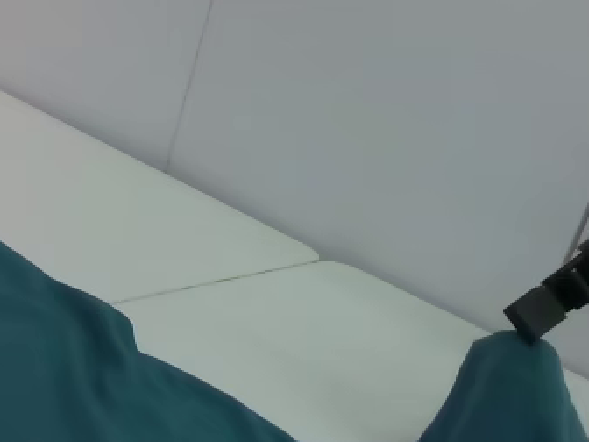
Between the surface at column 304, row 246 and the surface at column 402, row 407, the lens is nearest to the surface at column 402, row 407.
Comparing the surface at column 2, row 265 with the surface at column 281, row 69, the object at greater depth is the surface at column 281, row 69.
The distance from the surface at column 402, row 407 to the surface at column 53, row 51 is 0.592 m.
